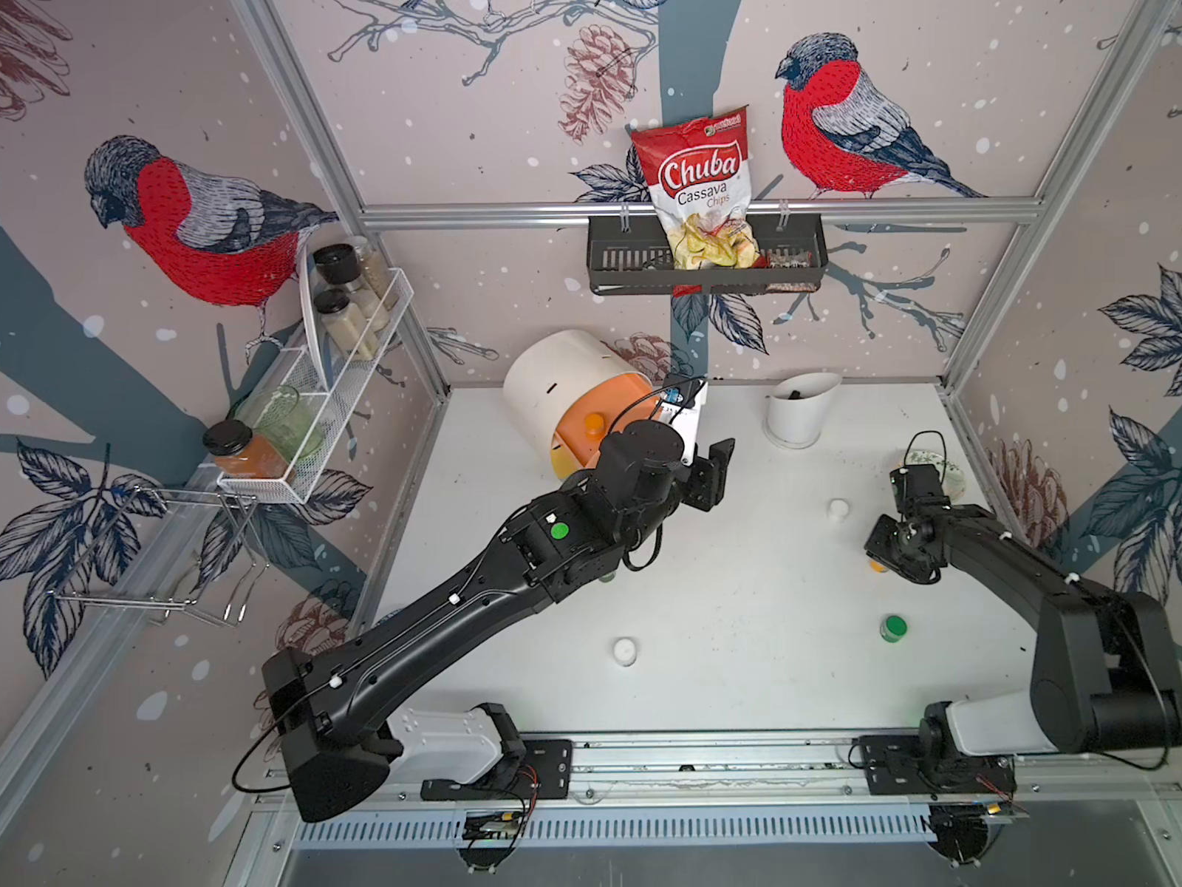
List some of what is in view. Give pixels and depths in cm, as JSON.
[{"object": "green paint can", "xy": [894, 627], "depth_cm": 84.2}, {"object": "white ceramic utensil cup", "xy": [796, 406], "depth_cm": 105.4}]
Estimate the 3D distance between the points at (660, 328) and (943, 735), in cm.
86.6
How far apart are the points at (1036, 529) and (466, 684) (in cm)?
103.0
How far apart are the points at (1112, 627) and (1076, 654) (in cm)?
7.3
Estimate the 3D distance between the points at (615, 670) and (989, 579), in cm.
54.0
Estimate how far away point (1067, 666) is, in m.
0.440
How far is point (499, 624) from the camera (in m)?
0.434
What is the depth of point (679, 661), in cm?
83.8
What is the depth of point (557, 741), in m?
0.762
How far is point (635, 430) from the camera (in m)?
0.477
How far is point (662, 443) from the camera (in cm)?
47.2
